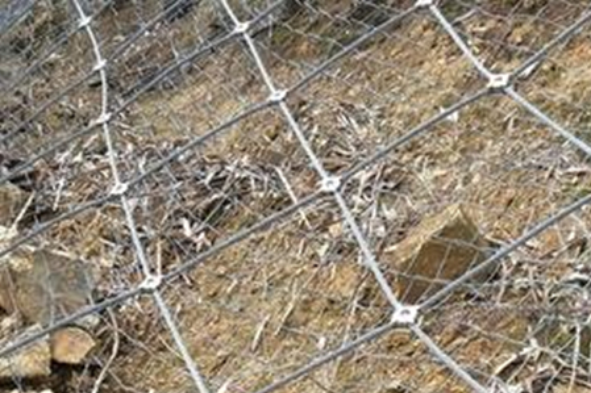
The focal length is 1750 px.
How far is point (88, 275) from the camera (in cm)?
248.3
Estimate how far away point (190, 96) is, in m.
2.879
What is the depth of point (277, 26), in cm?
285.8
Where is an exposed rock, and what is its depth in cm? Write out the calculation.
Position in the image: (440, 254)
Opposite edges: (394, 281), (479, 231)
Size in the image = √((479 - 394)² + (281 - 231)²) = 99 px
Real size ≈ 12.5 cm
Distance = focal length × real size / size in the image = 1750 × 12.5 / 99 = 221.0 cm
